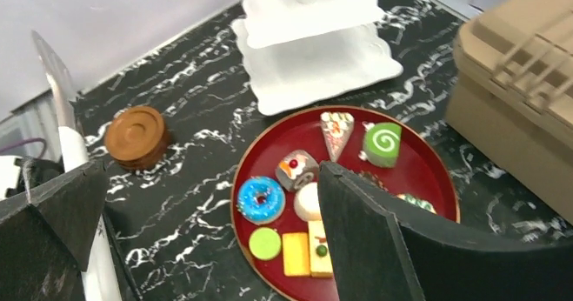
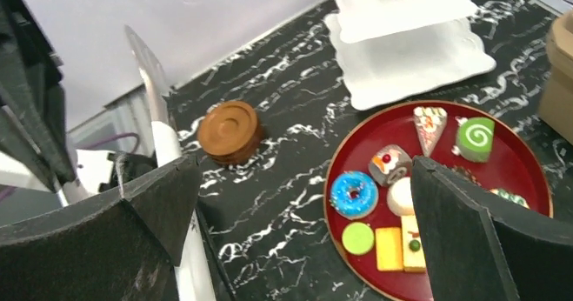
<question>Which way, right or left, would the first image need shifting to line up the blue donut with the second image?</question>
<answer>right</answer>
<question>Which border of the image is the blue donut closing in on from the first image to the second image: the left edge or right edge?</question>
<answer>right edge</answer>
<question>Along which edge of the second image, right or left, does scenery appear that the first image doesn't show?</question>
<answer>left</answer>
